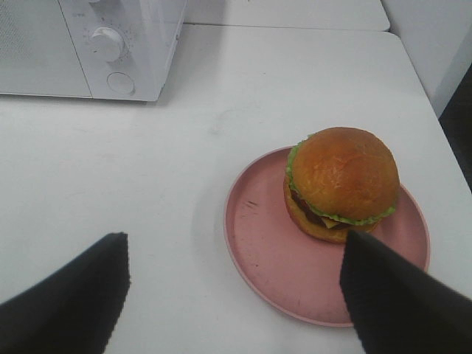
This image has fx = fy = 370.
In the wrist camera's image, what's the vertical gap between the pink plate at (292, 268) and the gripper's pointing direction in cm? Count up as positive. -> -15.5
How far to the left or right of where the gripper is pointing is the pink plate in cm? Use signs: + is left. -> -5.9
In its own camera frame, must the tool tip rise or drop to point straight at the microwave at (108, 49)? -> up
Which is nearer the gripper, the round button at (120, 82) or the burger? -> burger
